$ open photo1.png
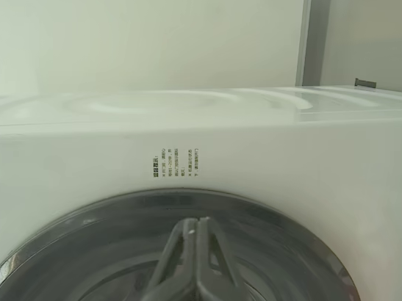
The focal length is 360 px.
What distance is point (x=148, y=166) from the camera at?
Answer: about 383 mm
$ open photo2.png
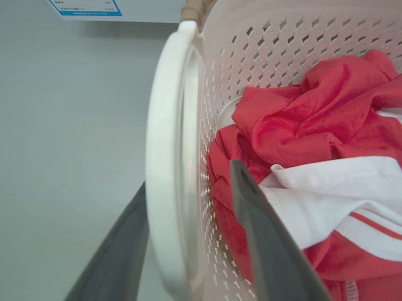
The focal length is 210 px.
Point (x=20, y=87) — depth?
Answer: about 277 mm
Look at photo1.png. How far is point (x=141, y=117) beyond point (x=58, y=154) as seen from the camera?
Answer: about 65 mm
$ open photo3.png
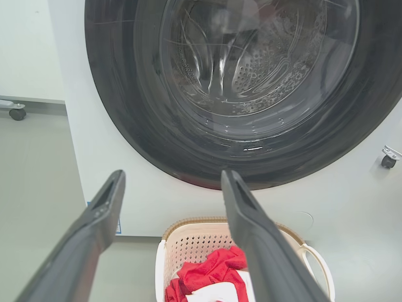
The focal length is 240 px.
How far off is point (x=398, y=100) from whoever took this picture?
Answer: about 423 mm
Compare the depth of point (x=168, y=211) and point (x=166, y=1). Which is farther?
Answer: point (x=168, y=211)
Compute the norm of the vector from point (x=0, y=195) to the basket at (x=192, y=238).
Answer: about 632 mm
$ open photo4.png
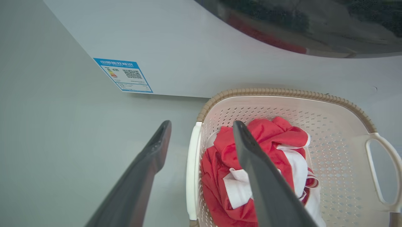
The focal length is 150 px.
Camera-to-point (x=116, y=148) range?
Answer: about 357 mm
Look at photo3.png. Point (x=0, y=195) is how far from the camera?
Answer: about 664 mm
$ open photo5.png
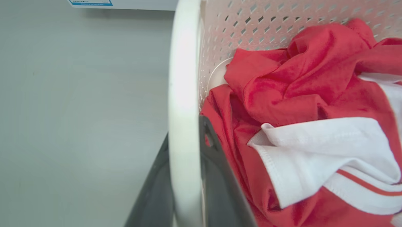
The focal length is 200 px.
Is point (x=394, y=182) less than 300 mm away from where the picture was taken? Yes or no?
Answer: yes
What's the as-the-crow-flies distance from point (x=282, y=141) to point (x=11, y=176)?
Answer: about 370 mm
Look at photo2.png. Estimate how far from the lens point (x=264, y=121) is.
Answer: about 172 mm
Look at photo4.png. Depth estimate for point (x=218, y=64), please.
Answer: about 242 mm
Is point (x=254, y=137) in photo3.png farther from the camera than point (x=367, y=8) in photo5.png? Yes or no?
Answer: yes
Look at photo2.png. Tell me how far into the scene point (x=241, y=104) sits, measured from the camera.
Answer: about 197 mm
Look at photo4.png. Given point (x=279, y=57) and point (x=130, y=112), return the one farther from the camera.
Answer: point (x=130, y=112)
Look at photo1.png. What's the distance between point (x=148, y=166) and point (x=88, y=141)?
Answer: about 62 mm
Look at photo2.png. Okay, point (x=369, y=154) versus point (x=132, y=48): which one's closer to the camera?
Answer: point (x=369, y=154)
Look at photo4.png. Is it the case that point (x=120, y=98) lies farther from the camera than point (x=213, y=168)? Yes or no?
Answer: yes
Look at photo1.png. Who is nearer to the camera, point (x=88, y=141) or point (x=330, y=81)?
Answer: point (x=88, y=141)
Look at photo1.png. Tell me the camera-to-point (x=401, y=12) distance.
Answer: about 762 mm
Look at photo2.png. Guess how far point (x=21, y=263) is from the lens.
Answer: about 220 mm
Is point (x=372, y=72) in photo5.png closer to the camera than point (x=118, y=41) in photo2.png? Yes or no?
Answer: yes
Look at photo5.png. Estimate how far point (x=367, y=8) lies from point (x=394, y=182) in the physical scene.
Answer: about 152 mm
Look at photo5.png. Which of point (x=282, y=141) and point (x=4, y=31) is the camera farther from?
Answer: point (x=4, y=31)
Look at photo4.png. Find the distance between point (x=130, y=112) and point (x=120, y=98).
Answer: about 50 mm
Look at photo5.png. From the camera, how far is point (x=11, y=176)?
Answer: about 265 mm
